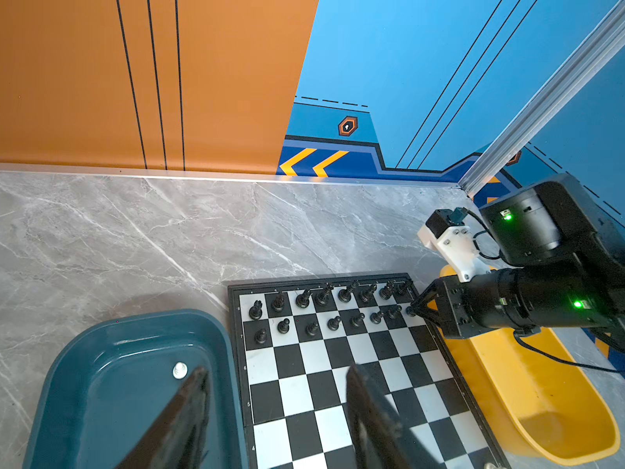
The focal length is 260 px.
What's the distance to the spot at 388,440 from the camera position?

2.6in

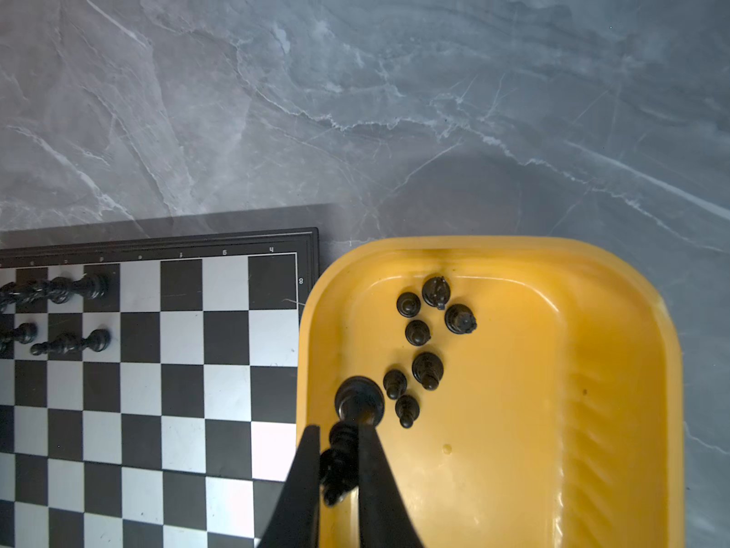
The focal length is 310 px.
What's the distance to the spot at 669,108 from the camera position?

7.8in

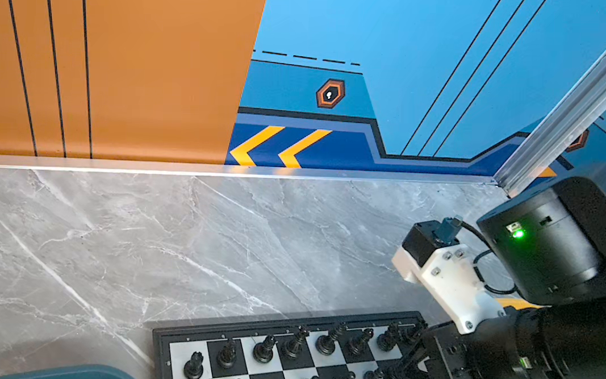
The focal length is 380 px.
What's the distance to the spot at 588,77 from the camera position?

30.2in

